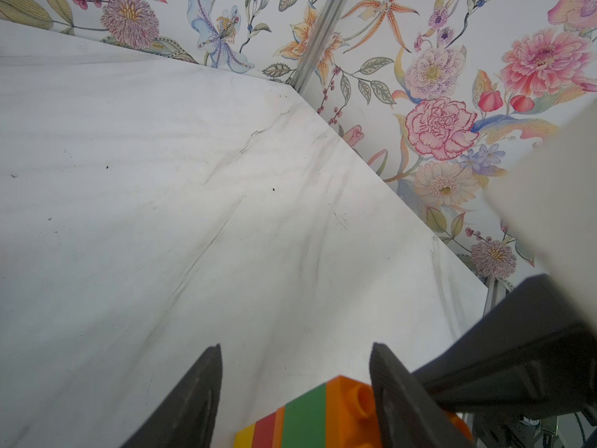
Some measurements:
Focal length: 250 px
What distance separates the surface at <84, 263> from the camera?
7.9 inches
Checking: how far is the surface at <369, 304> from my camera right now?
13.1 inches
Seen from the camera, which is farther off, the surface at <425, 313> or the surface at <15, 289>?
the surface at <425, 313>
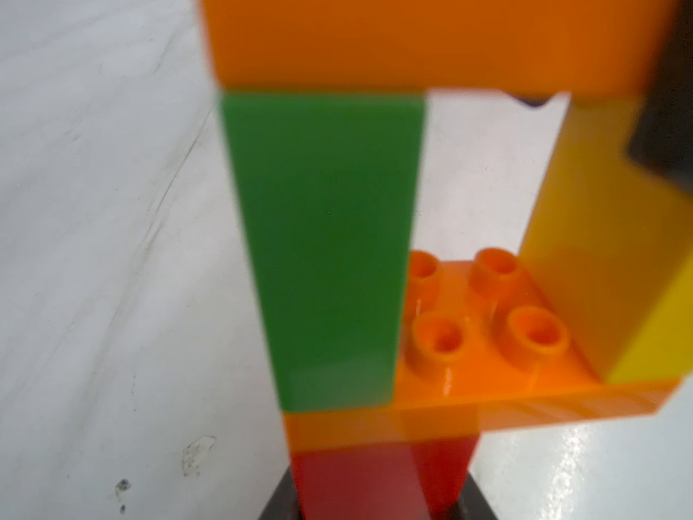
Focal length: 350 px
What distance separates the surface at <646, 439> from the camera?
5.0 inches
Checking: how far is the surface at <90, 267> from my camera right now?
6.8 inches
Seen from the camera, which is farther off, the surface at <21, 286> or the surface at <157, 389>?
the surface at <21, 286>
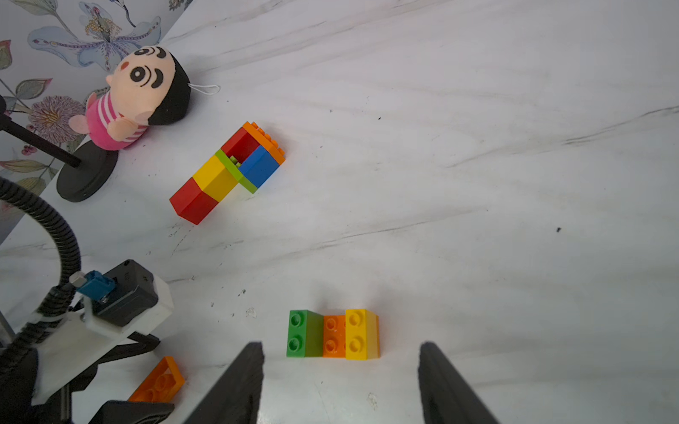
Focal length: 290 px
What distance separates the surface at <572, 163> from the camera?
10.1 inches
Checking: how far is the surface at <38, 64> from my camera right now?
20.2 inches
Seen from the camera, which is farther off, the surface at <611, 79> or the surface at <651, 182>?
the surface at <611, 79>
